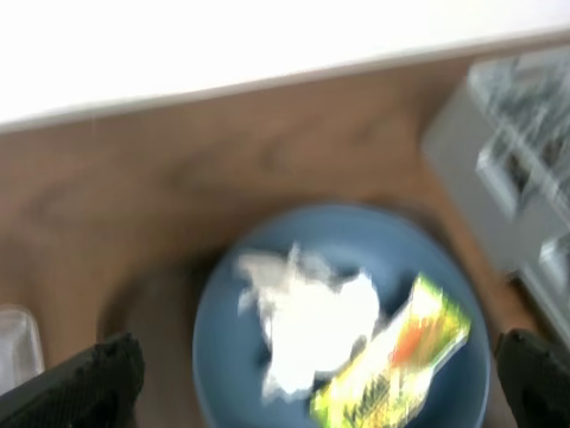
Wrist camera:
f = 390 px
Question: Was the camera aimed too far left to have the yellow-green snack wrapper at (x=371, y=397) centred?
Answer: Yes.

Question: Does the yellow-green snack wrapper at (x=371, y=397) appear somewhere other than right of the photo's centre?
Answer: No.

